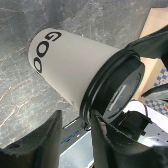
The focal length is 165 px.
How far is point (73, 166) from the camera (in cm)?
65.4
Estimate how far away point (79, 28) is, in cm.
25.4
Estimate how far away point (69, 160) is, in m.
0.57
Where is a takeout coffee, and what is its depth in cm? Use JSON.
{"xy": [74, 76], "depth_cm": 15.3}
